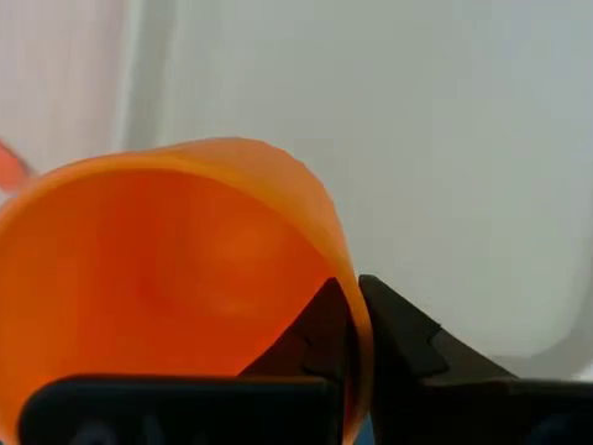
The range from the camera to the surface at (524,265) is 11.6 inches.
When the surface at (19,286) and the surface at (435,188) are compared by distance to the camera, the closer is the surface at (19,286).
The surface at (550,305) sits 12.0 inches from the camera.
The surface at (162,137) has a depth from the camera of 9.6 inches.
